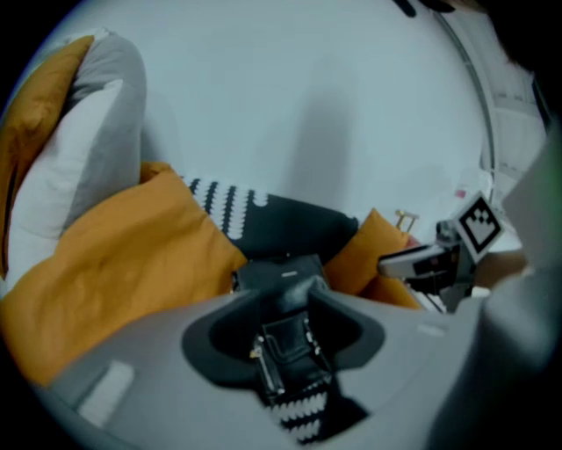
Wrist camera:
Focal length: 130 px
Tell me: point 317,134 or the backpack @ 279,279, which is nearer the camera? Answer: Between point 317,134 and the backpack @ 279,279, the one closer to the camera is the backpack @ 279,279.
Checking: how far is point 186,231 from my camera right now? Answer: The camera depth at point 186,231 is 23.0 cm.
How long would a straight line from point 317,134 to the backpack @ 279,279 be? Answer: Taking depth into account, point 317,134 and the backpack @ 279,279 are 46.7 cm apart.
Is point 168,268 at a shallower depth than point 362,118? Answer yes or no. Answer: Yes
